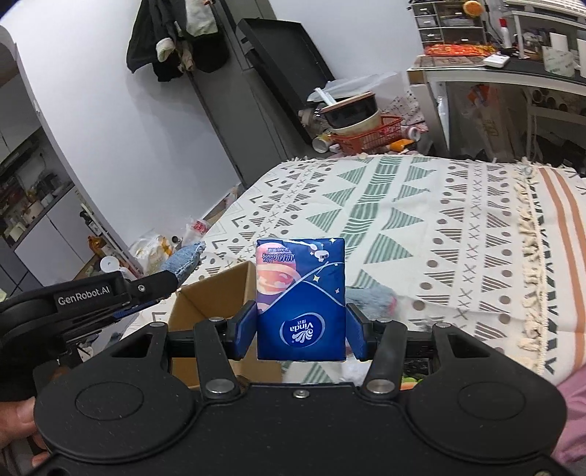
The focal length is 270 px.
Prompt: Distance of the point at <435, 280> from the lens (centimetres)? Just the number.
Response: 36.6

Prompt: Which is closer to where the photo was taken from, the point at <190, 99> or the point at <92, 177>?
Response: point at <92, 177>

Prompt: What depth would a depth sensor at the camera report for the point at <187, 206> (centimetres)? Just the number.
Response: 159.3

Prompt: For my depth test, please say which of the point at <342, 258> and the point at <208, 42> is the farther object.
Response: point at <208, 42>

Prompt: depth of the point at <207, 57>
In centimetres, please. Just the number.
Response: 114.0

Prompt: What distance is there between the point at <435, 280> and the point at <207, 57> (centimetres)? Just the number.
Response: 145.8

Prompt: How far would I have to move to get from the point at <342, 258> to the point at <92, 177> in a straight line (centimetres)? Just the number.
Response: 150.9

